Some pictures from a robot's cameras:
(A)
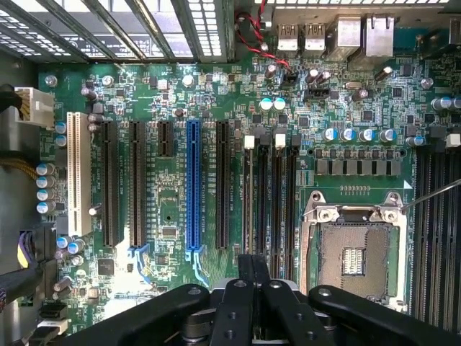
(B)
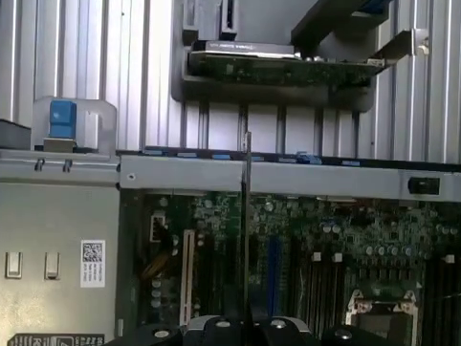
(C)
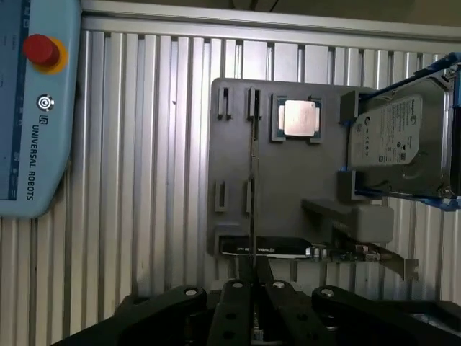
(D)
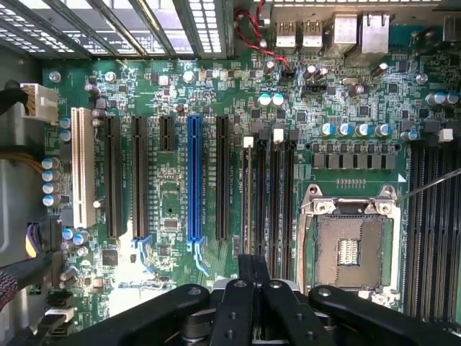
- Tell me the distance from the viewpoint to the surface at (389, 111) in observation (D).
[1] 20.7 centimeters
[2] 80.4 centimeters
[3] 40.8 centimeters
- [1]
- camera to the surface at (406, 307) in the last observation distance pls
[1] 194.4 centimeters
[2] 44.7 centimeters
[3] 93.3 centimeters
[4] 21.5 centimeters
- [4]
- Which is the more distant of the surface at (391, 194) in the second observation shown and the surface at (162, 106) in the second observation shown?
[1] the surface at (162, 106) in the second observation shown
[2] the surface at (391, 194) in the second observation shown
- [1]
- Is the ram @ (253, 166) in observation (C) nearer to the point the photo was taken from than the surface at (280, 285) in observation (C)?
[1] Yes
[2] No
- [2]
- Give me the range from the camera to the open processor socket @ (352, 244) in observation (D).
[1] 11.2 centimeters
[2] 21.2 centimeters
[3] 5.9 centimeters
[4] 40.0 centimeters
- [2]
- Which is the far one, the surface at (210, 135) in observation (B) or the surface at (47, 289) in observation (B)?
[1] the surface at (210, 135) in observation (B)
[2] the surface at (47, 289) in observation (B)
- [1]
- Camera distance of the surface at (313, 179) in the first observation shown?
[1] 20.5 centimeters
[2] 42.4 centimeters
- [1]
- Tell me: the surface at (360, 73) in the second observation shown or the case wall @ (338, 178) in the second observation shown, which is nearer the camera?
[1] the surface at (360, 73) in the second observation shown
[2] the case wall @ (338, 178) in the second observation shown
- [2]
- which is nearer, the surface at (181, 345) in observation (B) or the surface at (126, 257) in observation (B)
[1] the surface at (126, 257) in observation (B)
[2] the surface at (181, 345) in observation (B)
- [2]
